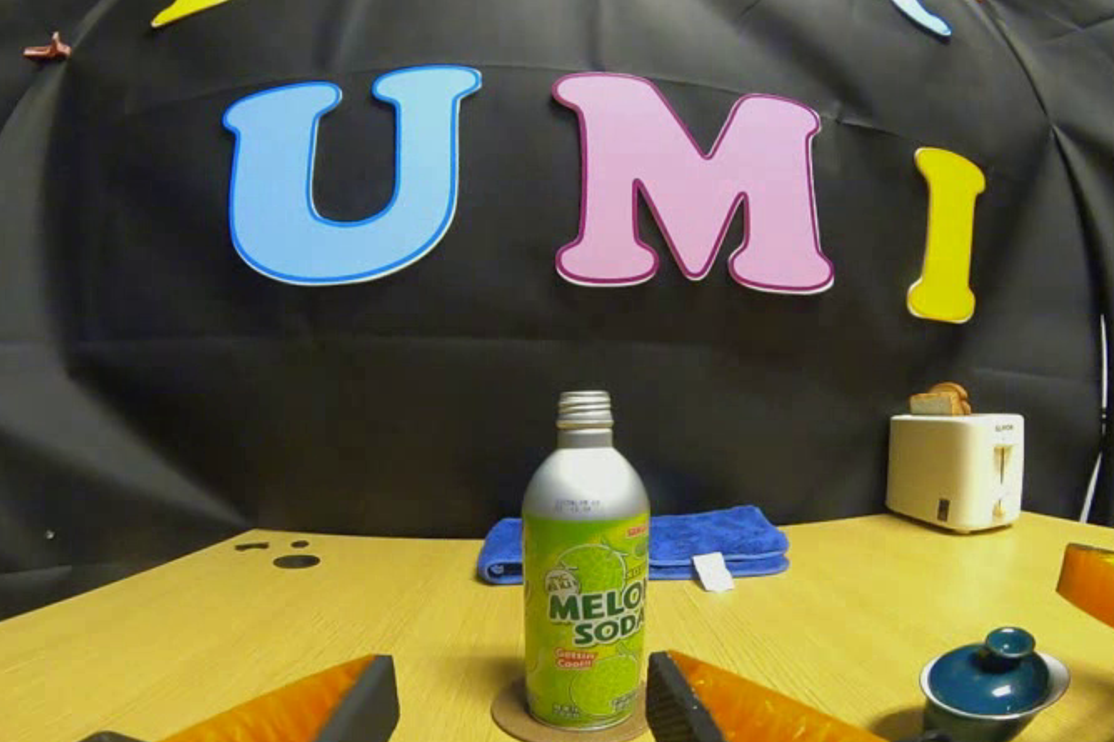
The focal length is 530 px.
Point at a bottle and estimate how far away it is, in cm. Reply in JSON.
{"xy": [587, 509], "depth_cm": 23.5}
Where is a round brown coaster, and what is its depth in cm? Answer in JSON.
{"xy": [506, 709], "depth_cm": 27.7}
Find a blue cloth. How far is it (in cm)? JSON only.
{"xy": [736, 534], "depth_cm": 57.5}
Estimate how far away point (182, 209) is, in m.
0.572
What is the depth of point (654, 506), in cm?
67.6
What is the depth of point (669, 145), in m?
0.574
